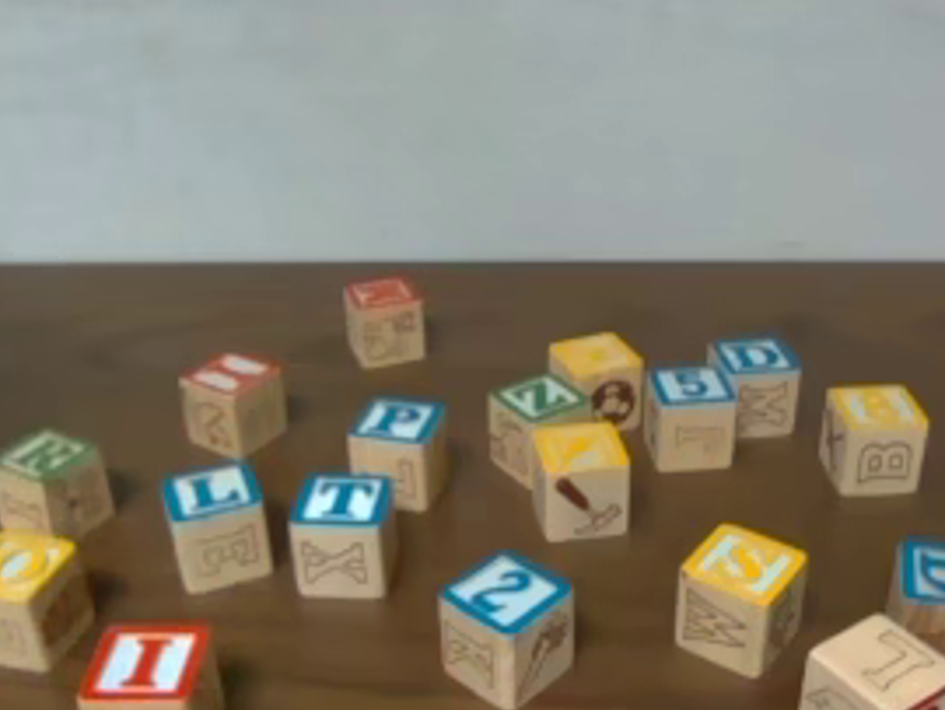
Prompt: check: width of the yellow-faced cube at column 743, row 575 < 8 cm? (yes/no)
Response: Yes.

